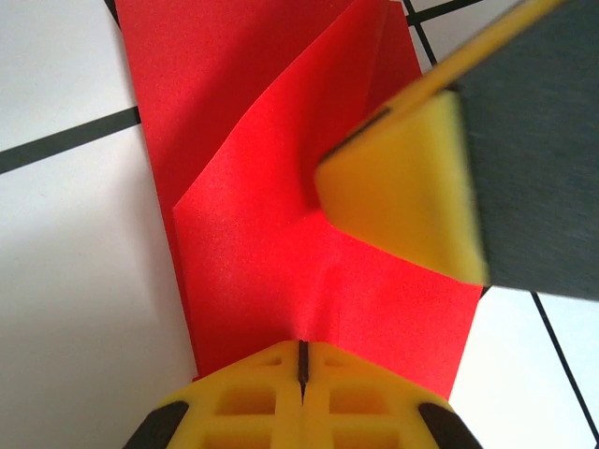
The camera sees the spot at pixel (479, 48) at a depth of 2.4 inches.
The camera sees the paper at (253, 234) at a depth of 3.6 inches.
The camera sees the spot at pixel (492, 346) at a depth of 5.4 inches.
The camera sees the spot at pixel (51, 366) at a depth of 2.8 inches.
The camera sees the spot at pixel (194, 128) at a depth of 3.5 inches.
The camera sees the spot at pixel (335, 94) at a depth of 4.3 inches.
